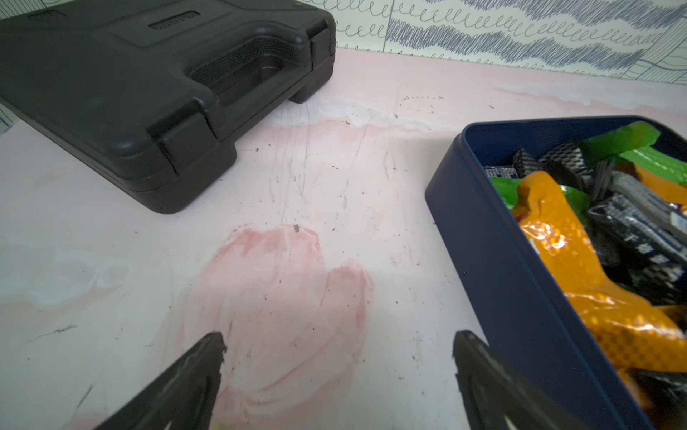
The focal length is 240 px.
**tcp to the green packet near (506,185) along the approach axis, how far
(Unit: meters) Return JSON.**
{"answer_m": 0.095}

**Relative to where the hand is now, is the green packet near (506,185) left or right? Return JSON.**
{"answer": "right"}

